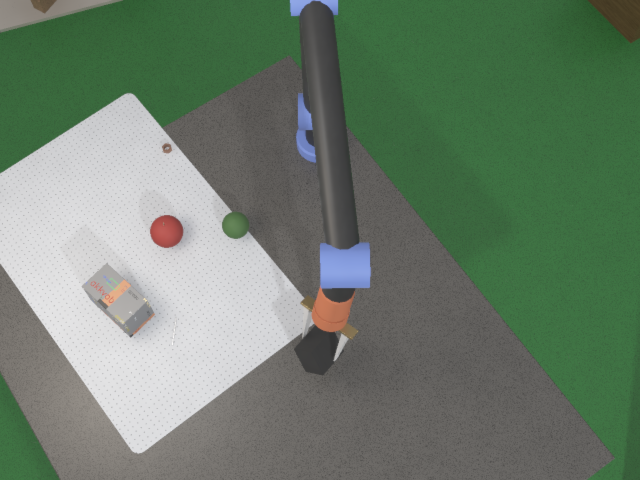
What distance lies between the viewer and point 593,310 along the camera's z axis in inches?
109.28

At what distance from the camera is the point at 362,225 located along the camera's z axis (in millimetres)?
1966

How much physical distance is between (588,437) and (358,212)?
0.642 meters

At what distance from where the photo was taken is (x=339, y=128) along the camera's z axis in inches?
61.39

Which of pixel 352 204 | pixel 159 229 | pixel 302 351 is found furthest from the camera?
pixel 159 229

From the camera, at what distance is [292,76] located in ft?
6.958

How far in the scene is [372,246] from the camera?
1946 mm

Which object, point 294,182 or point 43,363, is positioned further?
point 294,182

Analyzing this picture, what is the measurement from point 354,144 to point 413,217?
21.5 cm

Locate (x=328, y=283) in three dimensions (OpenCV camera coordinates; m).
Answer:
(0.014, 0.071, 1.533)

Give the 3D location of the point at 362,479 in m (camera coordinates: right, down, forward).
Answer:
(0.080, 0.448, 1.752)

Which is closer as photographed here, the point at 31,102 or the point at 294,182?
the point at 294,182

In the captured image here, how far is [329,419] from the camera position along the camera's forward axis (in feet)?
5.902

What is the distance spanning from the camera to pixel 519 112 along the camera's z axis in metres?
3.059

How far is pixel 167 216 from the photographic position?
191.8 centimetres

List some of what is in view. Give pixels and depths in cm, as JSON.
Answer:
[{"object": "box", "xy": [118, 300], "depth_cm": 181.8}]

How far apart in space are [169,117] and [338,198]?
1654 mm

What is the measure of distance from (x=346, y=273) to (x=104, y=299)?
553 millimetres
